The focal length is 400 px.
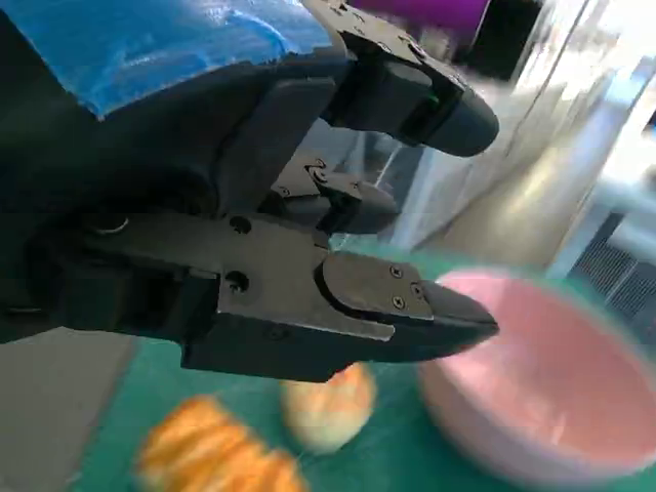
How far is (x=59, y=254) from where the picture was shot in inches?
2.19

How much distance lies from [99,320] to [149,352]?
33.1 centimetres

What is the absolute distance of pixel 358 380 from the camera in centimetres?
33.6

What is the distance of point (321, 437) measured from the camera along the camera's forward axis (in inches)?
12.10

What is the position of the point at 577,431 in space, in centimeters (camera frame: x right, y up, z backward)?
(22.0, -16.0, -34.8)

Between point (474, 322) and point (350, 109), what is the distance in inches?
2.67

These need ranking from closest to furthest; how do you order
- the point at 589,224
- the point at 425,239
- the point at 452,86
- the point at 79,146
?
the point at 79,146 < the point at 452,86 < the point at 589,224 < the point at 425,239

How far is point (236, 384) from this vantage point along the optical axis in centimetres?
35.6

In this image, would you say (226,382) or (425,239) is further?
(425,239)

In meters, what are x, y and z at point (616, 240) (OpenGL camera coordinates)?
(0.740, 0.021, -1.016)

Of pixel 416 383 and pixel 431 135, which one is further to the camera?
pixel 416 383

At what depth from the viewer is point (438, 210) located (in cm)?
175.8

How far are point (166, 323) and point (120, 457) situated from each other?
28.1 cm

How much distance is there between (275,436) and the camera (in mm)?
327

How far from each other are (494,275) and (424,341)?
34.0 cm

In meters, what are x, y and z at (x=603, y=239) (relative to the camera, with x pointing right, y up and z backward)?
(0.803, 0.027, -1.157)

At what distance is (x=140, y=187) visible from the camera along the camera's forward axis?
62 millimetres

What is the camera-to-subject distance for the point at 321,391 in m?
0.317

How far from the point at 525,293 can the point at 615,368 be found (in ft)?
0.324

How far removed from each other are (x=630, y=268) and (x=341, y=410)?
1.214 metres

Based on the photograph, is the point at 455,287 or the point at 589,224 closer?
the point at 455,287

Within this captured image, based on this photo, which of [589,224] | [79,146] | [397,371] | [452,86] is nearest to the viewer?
[79,146]

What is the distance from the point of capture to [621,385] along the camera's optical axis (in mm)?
341
